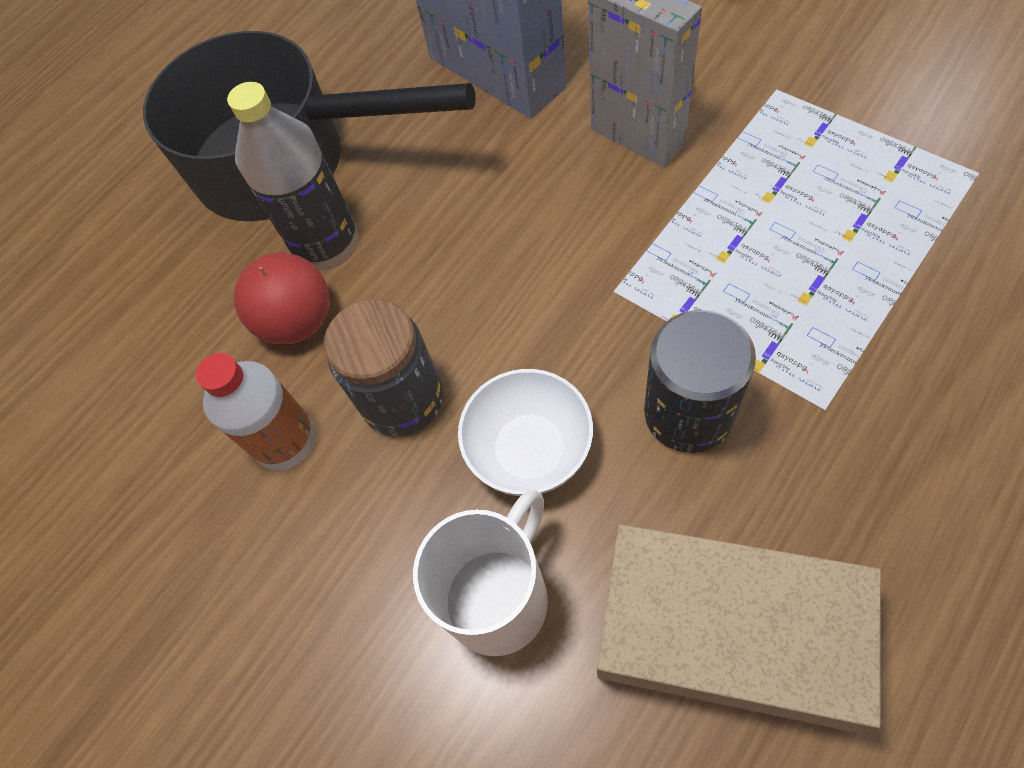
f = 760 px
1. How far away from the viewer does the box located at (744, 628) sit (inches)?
In this image, the depth of the box located at (744, 628) is roughly 19.8 in.
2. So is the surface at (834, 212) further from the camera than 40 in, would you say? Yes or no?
no
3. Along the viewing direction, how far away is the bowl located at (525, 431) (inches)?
The z-distance from the camera to the bowl located at (525, 431) is 25.5 in.
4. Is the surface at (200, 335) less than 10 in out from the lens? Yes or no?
no
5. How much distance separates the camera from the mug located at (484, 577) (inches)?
From the lens, the mug located at (484, 577) is about 23.5 in away.
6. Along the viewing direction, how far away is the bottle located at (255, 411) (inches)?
The scene depth at the bottle located at (255, 411) is 22.7 in.
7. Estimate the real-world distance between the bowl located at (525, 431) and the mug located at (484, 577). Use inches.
The direct distance between the bowl located at (525, 431) and the mug located at (484, 577) works out to 5.0 in.
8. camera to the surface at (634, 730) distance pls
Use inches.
From the viewpoint of this photo, the surface at (634, 730) is 21.3 in away.
